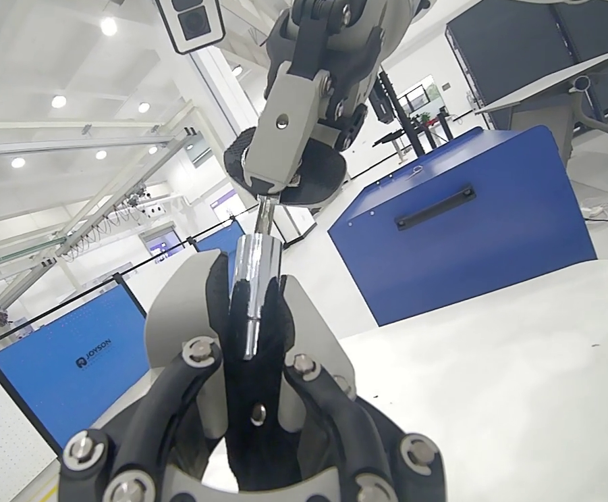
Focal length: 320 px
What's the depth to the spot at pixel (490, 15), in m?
3.413 m from the camera.
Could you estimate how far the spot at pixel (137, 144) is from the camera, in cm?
Depth: 540.8 cm.
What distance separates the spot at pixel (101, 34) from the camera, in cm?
It's 391.2 cm away.
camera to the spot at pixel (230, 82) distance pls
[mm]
Somewhere near 5265 mm.
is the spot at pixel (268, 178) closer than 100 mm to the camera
no
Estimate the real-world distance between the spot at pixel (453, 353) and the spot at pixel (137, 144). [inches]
The distance is about 242.4 in.
